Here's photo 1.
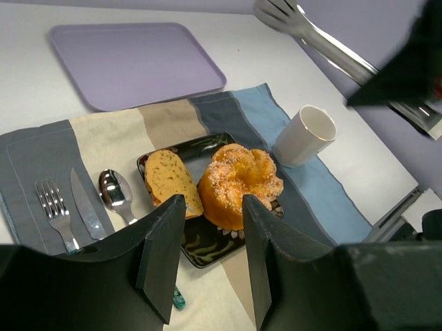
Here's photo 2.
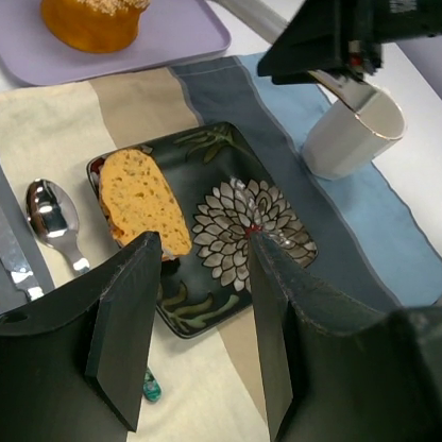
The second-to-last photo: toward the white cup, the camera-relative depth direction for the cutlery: farther
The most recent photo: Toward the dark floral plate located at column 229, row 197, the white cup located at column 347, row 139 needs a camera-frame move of 132 mm left, 64 mm down and 9 mm back.
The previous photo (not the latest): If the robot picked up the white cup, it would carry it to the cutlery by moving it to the left in the frame.
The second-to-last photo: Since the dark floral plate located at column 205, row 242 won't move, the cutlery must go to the right in the image to meet it.
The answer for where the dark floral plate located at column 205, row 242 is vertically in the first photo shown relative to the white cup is down.
